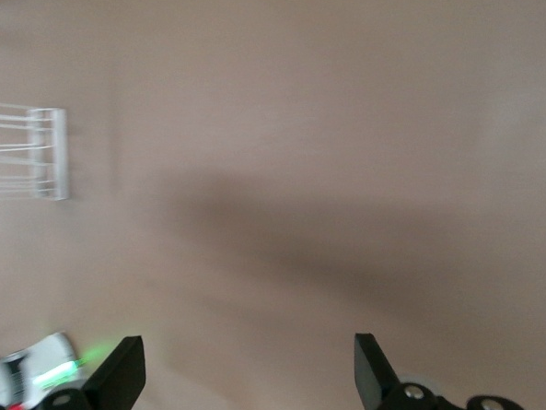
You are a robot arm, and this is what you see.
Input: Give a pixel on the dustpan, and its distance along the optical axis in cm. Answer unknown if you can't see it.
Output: unknown
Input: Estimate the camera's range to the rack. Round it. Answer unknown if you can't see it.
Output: Around 102 cm.
